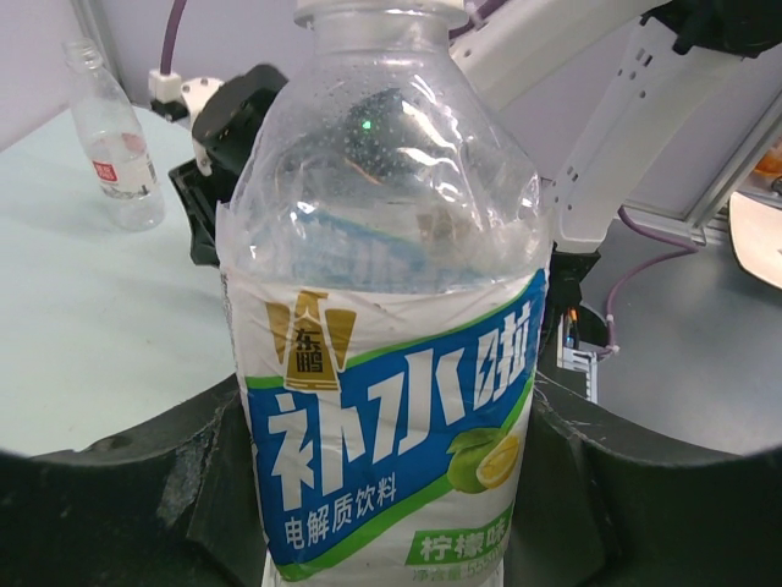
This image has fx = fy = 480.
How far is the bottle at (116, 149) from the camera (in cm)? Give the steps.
True span ≈ 21.7 cm
Endpoints: (73, 42), (148, 228)
Span in pixels = sqrt((148 - 73)^2 + (228 - 42)^2) = 201 px
Distance = focal length * true span / span in pixels = 480 * 21.7 / 201 = 51.8 cm
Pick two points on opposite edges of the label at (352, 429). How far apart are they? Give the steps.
True span ≈ 5.3 cm
Endpoints: (252, 430), (524, 428)
Span in pixels = sqrt((524 - 252)^2 + (430 - 428)^2) = 272 px
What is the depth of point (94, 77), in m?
0.48
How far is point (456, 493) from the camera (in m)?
0.09
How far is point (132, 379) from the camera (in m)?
0.48
